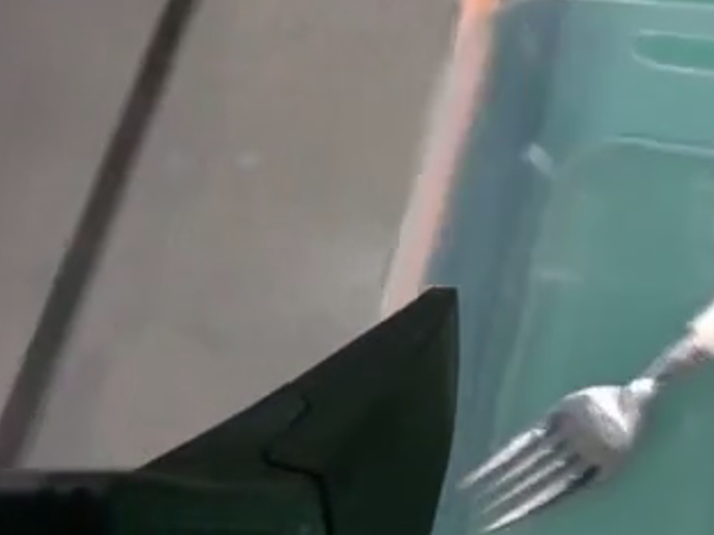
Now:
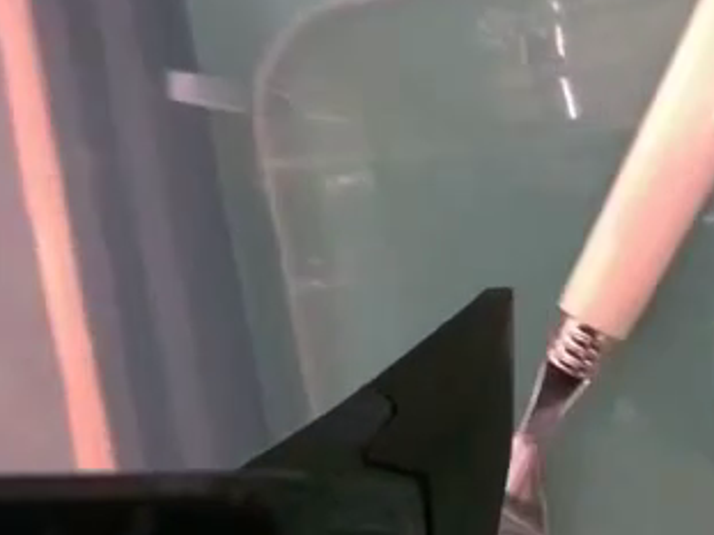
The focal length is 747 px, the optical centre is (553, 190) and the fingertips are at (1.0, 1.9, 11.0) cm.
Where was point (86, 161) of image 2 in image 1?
[470, 170]
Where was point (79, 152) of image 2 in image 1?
[469, 164]
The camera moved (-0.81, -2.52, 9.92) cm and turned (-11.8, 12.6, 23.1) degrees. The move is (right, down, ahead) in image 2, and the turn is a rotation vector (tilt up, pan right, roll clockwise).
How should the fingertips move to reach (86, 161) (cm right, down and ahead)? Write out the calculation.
Same point in image 1: (470, 170)
Lens distortion: small
Without the rotation = (470, 170) rotated by (11.8, -12.6, -23.1) degrees = (263, 83)
Disparity in x = 263 - 86 = 177 px
Pixels from centre = 263 - 553 = -290 px
Depth = (focal length * move right - pixels from centre * move ahead) / disparity = (747 * (-0.81) - (-290) * 9.92) / 177 = (-605.07 - (-2876.8)) / 177 = 2271.73 / 177 = 12.8 cm
Right of the camera = (x - centre x) * depth / focal length = (86 - 553) * 12.8 / 747 = -8.0 cm
Down from the camera = (y - centre y) * depth / focal length = (161 - 190) * 12.8 / 747 = -0.5 cm
From the fingertips = (right, down, depth) - fingertips = (-8.0, -0.5, 12.8) - (1.0, 1.9, 11.0) = (-9.0, -2.4, 1.8) cm
Would the fingertips close on that exact spot? no
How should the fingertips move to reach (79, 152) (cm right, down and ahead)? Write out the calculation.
Same point in image 1: (469, 164)
Lens distortion: small
Without the rotation = (469, 164) rotated by (11.8, -12.6, -23.1) degrees = (259, 78)
Disparity in x = 259 - 79 = 180 px
Pixels from centre = 259 - 553 = -294 px
Depth = (focal length * move right - pixels from centre * move ahead) / disparity = (747 * (-0.81) - (-294) * 9.92) / 180 = (-605.07 - (-2916.48)) / 180 = 2311.41 / 180 = 12.8 cm
Right of the camera = (x - centre x) * depth / focal length = (79 - 553) * 12.8 / 747 = -8.1 cm
Down from the camera = (y - centre y) * depth / focal length = (152 - 190) * 12.8 / 747 = -0.7 cm
From the fingertips = (right, down, depth) - fingertips = (-8.1, -0.7, 12.8) - (1.0, 1.9, 11.0) = (-9.1, -2.6, 1.8) cm
Would the fingertips close on that exact spot? no
